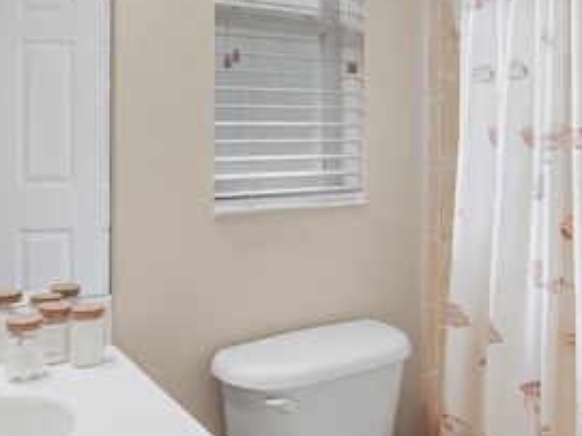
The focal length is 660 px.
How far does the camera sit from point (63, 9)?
1.39 meters

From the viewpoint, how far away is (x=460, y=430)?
1.86 m

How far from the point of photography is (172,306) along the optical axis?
5.26 ft

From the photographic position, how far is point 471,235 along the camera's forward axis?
5.88ft

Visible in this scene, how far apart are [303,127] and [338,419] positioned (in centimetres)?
75

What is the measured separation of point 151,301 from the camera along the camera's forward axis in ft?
5.16

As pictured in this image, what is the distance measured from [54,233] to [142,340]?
1.05ft

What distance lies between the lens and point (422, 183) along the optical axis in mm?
1991

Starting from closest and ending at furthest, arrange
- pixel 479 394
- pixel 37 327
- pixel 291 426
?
pixel 37 327 → pixel 291 426 → pixel 479 394

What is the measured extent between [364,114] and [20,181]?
919mm

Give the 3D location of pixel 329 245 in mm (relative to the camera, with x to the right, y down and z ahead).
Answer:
(112, 70, 1837)

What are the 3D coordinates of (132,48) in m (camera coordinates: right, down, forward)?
(-0.35, -0.38, 1.46)

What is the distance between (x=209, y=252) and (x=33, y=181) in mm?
439

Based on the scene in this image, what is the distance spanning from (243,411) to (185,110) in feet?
2.34

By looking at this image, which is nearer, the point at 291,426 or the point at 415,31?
the point at 291,426

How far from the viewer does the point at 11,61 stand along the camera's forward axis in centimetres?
136

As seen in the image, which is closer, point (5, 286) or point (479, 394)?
point (5, 286)

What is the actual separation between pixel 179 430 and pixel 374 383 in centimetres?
69

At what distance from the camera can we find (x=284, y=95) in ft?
5.75

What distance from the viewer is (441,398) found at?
1.99 metres

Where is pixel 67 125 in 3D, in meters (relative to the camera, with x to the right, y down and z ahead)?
(-0.47, -0.20, 1.42)

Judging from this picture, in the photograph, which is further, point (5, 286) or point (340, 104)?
point (340, 104)

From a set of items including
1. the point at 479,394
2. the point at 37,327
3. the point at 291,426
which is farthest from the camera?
the point at 479,394
